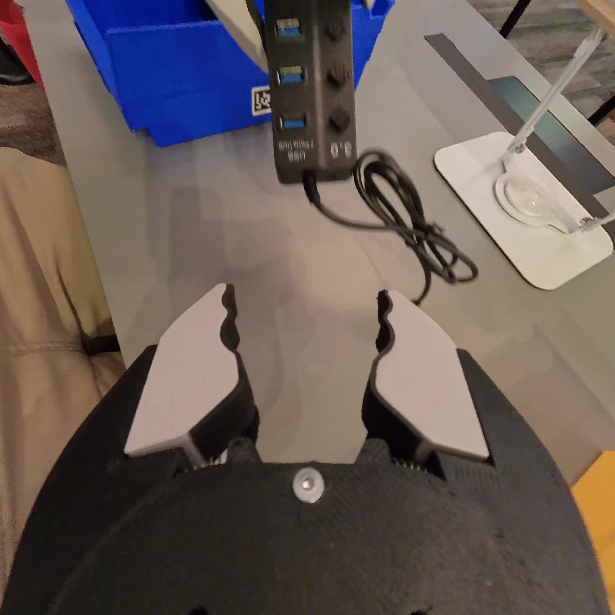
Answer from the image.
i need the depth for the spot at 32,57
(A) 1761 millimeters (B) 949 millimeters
(B) 949 millimeters
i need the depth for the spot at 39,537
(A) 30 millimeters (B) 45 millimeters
(B) 45 millimeters
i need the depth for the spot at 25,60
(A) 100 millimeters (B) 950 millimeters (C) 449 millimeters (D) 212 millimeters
(B) 950 millimeters
